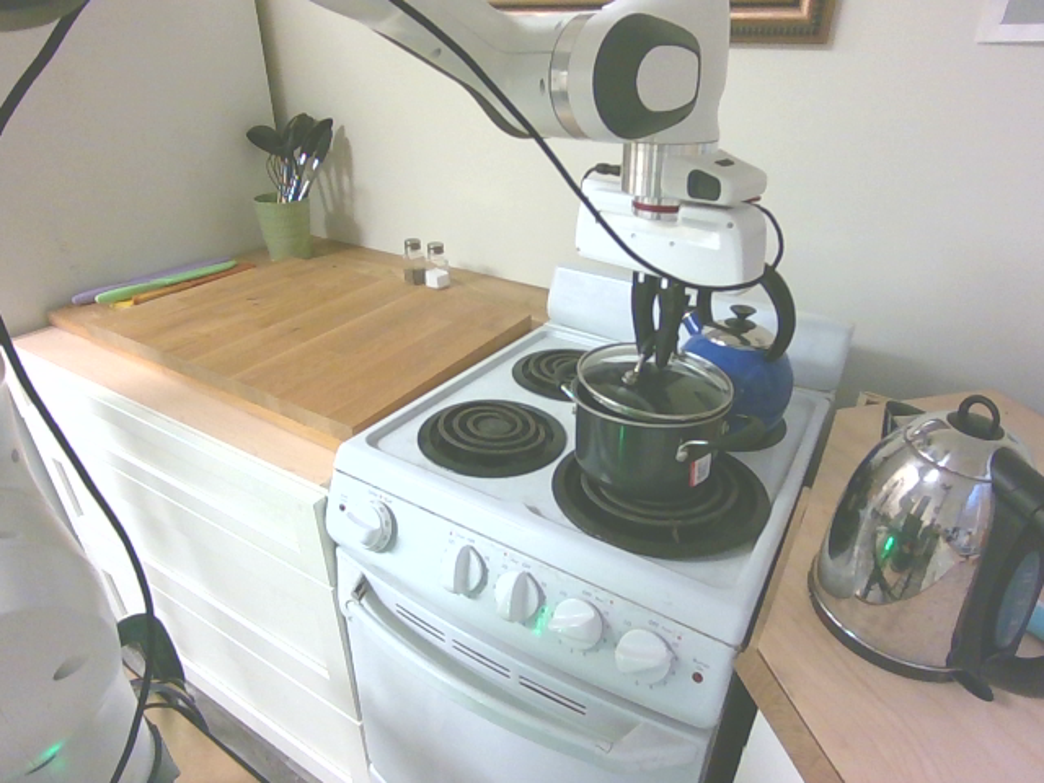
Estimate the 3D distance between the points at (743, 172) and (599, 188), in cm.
14.7
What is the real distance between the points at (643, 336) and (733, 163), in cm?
18.7
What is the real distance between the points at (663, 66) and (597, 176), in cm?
18.7
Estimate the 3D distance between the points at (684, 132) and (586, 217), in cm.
14.6
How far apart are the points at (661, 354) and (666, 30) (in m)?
0.30
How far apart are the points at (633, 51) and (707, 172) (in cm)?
12.3
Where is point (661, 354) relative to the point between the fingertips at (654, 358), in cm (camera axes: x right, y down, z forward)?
0.4, -0.3, -1.5
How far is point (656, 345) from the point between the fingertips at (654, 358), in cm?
2.5
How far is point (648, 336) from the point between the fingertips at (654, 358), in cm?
2.8
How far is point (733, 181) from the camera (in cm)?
52.5
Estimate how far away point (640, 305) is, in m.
0.66
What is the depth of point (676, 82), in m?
0.48
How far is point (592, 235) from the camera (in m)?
0.66
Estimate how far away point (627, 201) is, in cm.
61.8
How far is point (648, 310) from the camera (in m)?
0.65
